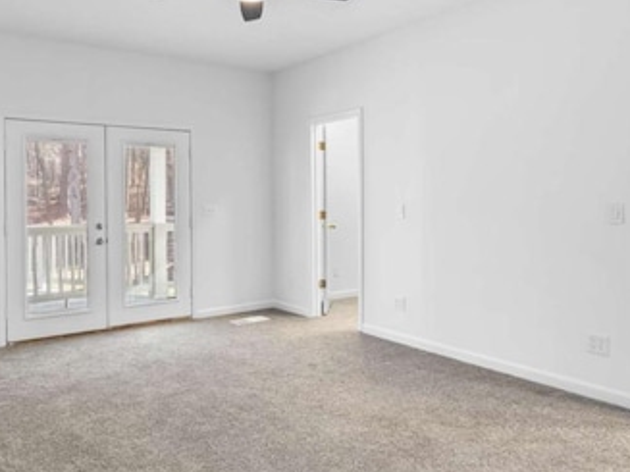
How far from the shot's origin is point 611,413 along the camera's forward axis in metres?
3.66

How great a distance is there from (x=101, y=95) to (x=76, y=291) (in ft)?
6.08

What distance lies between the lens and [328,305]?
6696 millimetres

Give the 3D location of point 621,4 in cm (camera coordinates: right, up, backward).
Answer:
(181, 138, -362)

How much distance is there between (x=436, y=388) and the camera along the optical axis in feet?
13.3

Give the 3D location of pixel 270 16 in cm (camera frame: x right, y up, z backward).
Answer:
(-36, 176, -466)

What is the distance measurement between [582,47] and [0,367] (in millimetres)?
4661

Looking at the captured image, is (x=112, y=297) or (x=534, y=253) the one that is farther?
(x=112, y=297)

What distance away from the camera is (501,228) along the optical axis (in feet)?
14.3

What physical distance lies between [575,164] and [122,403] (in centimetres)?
324

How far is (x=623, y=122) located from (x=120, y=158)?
13.7 ft

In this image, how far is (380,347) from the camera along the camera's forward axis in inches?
200

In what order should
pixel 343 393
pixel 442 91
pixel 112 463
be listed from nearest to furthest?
pixel 112 463 < pixel 343 393 < pixel 442 91

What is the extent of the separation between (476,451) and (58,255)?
392cm

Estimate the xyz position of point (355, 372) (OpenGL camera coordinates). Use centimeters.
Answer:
(28, -98, -439)

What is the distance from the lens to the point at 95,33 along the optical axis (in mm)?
4965

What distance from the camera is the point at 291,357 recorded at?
477cm

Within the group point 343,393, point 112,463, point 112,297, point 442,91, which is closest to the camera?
point 112,463

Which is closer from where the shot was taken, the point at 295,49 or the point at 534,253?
the point at 534,253

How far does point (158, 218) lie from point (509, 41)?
359 cm

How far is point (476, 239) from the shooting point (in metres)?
4.55

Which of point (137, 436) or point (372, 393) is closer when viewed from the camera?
point (137, 436)

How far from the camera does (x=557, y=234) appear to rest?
159 inches
